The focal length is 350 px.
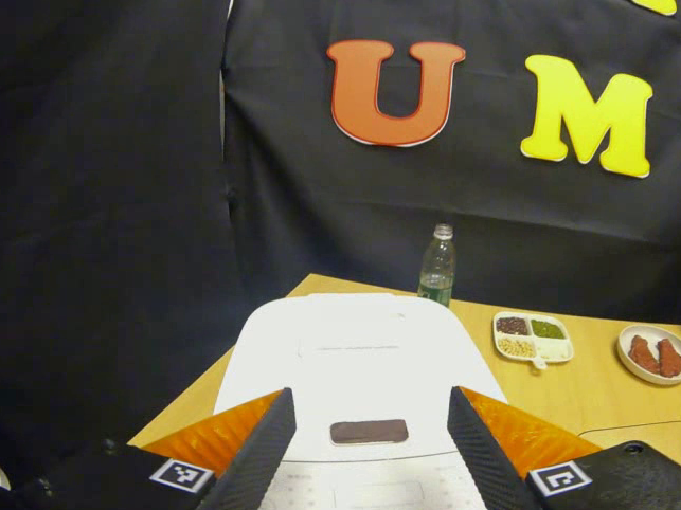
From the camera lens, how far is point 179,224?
2.508 feet

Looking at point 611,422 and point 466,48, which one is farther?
point 466,48

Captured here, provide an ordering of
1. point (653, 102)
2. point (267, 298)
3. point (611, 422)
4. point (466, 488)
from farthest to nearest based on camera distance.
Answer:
point (267, 298) > point (653, 102) > point (611, 422) > point (466, 488)

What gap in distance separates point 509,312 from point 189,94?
925 mm

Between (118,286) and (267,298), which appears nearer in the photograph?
(118,286)

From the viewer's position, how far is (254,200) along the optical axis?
85.7 cm

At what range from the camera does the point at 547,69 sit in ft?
1.772

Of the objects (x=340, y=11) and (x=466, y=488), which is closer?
(x=466, y=488)

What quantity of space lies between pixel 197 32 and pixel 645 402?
1.268m

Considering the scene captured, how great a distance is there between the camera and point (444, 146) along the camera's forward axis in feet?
2.245

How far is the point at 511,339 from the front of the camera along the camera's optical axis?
0.551 m

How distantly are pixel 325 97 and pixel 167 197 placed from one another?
17.81 inches

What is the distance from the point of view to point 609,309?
2.180 feet

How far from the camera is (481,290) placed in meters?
0.772

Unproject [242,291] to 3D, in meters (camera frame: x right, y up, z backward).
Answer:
(-0.298, -0.123, -0.983)

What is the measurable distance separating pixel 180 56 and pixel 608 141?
3.340 feet

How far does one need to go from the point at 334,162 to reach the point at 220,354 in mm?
719

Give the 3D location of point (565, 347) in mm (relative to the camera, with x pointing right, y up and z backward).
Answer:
(409, -200, -504)

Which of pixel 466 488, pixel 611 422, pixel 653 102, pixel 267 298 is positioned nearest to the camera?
pixel 466 488

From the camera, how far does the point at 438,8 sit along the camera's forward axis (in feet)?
1.838

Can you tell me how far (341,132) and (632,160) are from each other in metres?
0.700

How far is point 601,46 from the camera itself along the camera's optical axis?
0.463 meters

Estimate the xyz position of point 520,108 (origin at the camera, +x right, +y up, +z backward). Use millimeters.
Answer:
(383, 370, -599)
